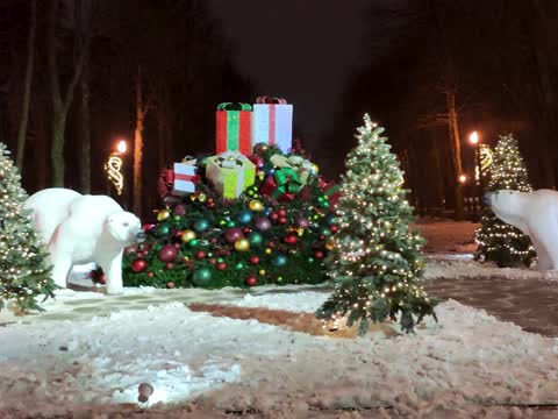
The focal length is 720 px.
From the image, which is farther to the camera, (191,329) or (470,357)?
(191,329)

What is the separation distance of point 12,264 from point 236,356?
4.17 meters

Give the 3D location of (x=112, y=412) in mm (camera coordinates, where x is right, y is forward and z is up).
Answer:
(-1229, 5314, -1495)

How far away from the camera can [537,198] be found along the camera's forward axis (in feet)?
44.2

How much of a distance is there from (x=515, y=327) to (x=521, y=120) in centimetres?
2477

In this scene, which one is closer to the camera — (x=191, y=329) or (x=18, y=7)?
(x=191, y=329)

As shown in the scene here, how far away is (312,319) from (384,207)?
1911 mm

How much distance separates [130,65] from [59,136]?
9.83 m

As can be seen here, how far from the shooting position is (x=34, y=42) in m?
22.5

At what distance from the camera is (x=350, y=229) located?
7919 millimetres

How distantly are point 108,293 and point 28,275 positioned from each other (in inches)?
81.5

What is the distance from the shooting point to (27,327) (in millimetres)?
8745

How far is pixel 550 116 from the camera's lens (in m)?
22.0

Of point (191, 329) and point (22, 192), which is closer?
point (191, 329)

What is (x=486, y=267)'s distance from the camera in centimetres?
1466

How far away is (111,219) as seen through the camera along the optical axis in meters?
11.2

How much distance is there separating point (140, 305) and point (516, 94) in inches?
833

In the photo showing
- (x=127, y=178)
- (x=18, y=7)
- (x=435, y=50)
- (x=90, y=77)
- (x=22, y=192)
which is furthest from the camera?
(x=127, y=178)

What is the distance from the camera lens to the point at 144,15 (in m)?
29.7

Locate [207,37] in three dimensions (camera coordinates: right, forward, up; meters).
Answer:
(-3.65, 36.84, 8.76)

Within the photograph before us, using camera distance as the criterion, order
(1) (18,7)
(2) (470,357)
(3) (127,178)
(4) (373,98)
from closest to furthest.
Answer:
(2) (470,357), (1) (18,7), (3) (127,178), (4) (373,98)

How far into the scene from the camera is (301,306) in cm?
1009

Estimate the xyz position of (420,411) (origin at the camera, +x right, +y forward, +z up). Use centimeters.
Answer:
(103, 524, -147)
